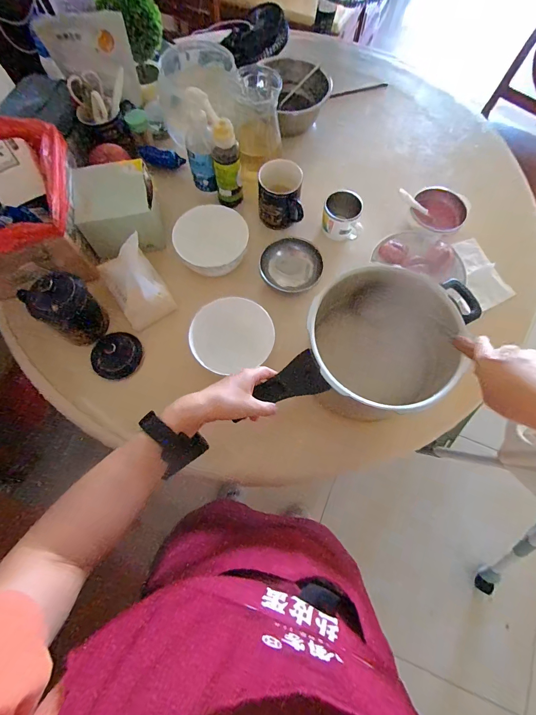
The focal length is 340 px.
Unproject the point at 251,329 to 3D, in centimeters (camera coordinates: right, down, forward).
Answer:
(-2.9, -4.8, 58.2)

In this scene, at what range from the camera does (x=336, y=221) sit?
0.69 metres

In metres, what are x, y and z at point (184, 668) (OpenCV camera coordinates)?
(-0.046, 0.171, 0.186)

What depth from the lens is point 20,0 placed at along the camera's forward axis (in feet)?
2.68

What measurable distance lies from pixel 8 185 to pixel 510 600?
1.82 metres

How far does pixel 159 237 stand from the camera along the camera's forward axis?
70.3 centimetres

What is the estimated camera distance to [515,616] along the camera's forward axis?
1.15m

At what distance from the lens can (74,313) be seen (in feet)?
2.16

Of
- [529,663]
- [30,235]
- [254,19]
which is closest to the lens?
[30,235]

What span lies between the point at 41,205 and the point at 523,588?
1.77 meters

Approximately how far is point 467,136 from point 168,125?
28.84 inches

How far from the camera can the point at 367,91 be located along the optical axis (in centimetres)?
92.1

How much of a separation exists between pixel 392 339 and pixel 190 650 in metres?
0.51

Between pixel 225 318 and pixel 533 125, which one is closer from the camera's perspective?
pixel 225 318

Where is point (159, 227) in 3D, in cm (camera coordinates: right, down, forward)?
(-22.3, -26.8, 69.6)

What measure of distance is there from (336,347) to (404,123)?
662 millimetres

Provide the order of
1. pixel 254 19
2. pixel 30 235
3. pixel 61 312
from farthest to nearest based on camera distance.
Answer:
pixel 254 19
pixel 61 312
pixel 30 235

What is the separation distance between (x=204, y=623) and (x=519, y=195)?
1.12 metres

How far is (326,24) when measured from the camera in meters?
1.09

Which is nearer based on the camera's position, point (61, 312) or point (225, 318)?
point (225, 318)

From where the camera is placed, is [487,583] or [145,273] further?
[487,583]

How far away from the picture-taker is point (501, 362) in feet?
1.07

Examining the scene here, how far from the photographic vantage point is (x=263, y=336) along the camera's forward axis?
0.58 metres
